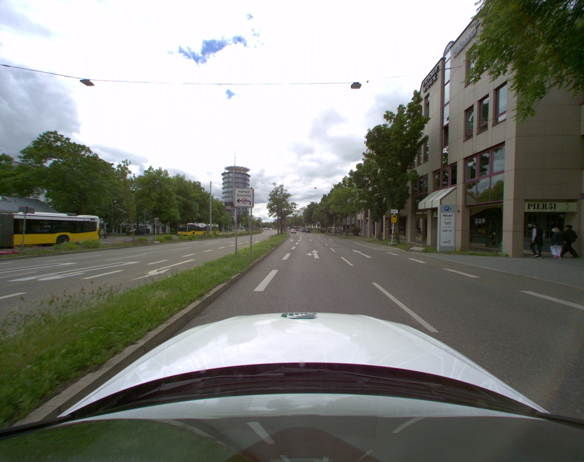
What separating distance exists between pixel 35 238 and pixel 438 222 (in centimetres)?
3236

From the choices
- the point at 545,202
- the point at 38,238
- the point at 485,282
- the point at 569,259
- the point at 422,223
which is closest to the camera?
the point at 485,282

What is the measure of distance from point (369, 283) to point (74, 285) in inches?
326

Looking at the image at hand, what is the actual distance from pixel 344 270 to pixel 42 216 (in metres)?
27.2

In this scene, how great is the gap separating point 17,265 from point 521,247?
25.4m

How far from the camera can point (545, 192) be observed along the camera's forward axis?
11.4m

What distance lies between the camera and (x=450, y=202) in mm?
15871

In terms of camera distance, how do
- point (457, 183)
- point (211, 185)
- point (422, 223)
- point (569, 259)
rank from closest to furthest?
point (569, 259)
point (457, 183)
point (422, 223)
point (211, 185)

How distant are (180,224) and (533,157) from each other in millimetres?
54188

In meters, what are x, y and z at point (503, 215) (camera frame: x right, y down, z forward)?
(11.41, -0.74, 12.00)

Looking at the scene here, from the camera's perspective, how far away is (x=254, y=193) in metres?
11.7

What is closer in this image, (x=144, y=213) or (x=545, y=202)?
(x=545, y=202)

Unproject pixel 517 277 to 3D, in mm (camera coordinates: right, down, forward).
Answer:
(6830, 1444, 6749)

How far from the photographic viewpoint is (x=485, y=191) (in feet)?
44.4

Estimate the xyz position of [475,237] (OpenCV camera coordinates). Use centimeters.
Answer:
(1533, 66, 1866)

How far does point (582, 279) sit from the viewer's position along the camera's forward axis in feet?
20.6

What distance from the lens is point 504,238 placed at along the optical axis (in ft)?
39.6

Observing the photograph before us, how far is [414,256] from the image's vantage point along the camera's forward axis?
11951mm

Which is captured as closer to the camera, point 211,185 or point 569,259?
point 569,259

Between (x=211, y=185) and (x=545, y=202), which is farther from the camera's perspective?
(x=211, y=185)

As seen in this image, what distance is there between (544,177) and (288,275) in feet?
47.7

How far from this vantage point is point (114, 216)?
2176 inches

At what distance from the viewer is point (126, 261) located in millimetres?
11159
